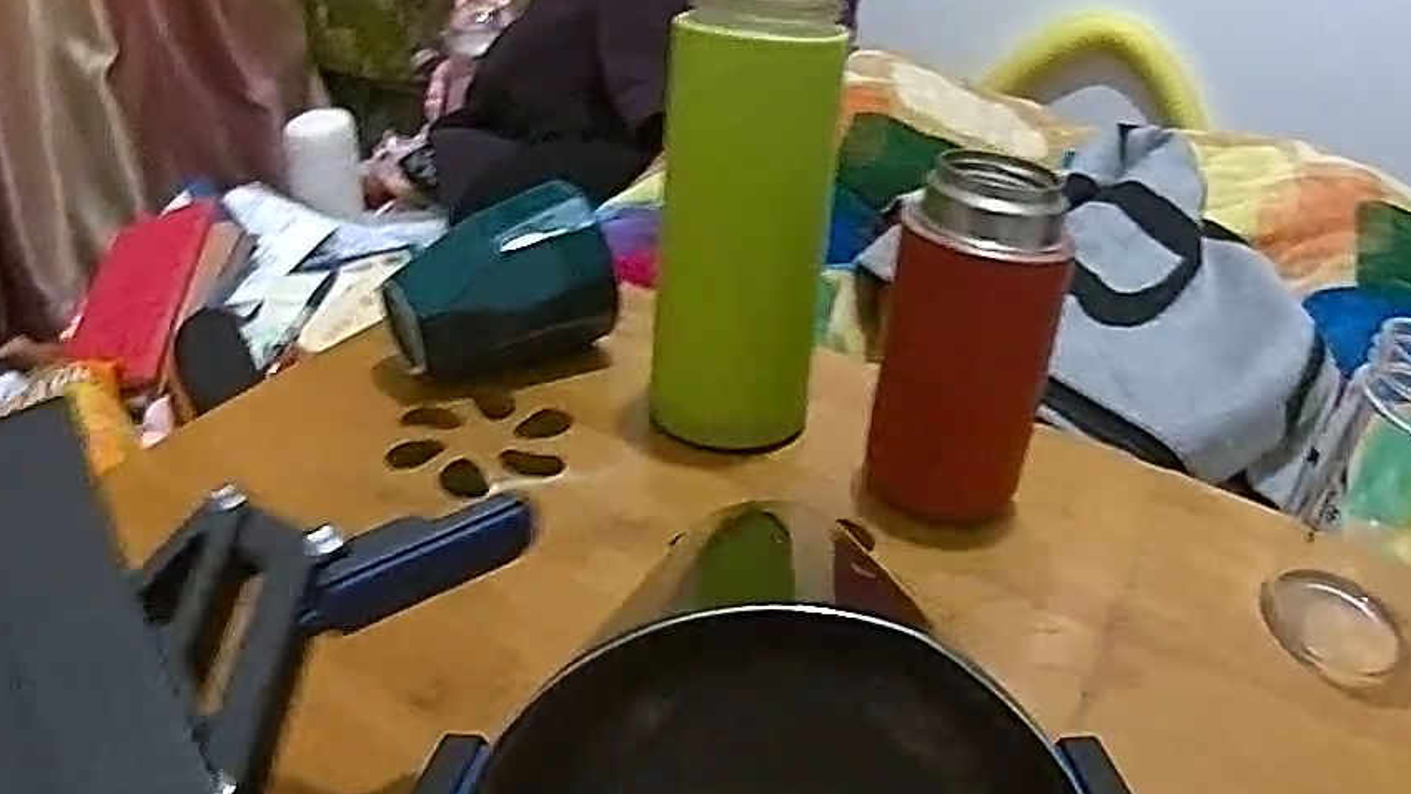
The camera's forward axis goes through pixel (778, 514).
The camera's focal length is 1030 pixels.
(1) What is the 3D position of the red flask relative to the camera, given as x, y, z in inches with axes x right, y down, z forward?
Solution: [2.7, -2.2, 13.2]
(2) What is the position of the green bottle in inches, measured from the camera along the axes x right, y down, z forward?
Solution: [-0.2, -4.0, 14.0]
